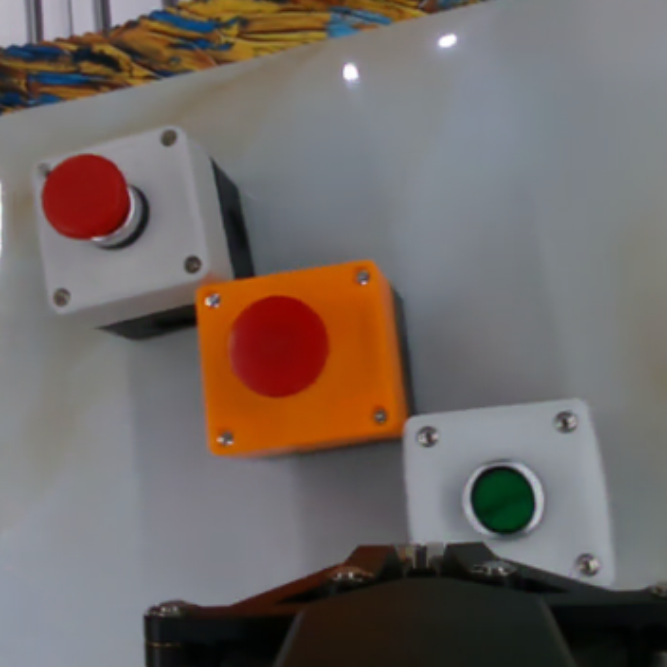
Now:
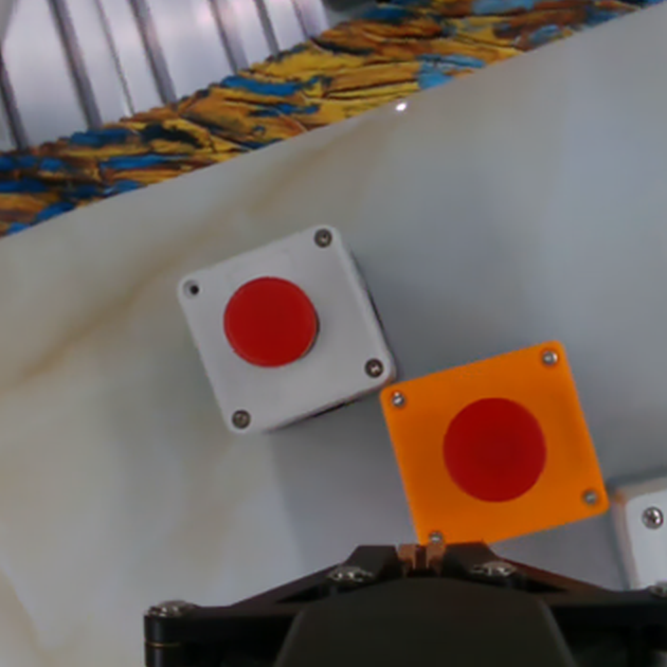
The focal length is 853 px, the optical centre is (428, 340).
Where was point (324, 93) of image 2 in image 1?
[239, 34]
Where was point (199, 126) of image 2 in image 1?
[124, 52]
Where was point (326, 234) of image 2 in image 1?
[173, 135]
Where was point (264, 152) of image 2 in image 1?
[173, 80]
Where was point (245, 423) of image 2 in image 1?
[65, 302]
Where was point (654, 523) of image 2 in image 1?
[428, 442]
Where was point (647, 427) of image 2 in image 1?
[487, 382]
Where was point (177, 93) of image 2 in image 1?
[111, 23]
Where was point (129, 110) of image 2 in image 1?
[68, 34]
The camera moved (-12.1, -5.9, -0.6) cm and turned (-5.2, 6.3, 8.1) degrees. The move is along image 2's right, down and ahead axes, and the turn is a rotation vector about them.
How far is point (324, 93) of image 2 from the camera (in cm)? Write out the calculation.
Same point in image 1: (239, 34)
Lens distortion: small
Without the rotation = (239, 34) rotated by (5.2, -6.3, -8.1) degrees = (78, -30)
Parallax in x = 78 - 324 = -246 px
Pixels from centre = 78 - 428 = -350 px
Depth = (focal length · move right - pixels from centre · move ahead) / parallax = (853 · (-12.1) - (-350) · (-0.6)) / (-246) = (-10321.3 - 210) / (-246) = -10531.3 / (-246) = 42.8 cm
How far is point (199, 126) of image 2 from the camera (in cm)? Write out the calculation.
Same point in image 1: (124, 52)
Lens distortion: small
Without the rotation = (124, 52) rotated by (5.2, -6.3, -8.1) degrees = (-47, 3)
Parallax in x = -47 - 199 = -246 px
Pixels from centre = -47 - 428 = -475 px
Depth = (focal length · move right - pixels from centre · move ahead) / parallax = (853 · (-12.1) - (-475) · (-0.6)) / (-246) = (-10321.3 - 285) / (-246) = -10606.3 / (-246) = 43.1 cm
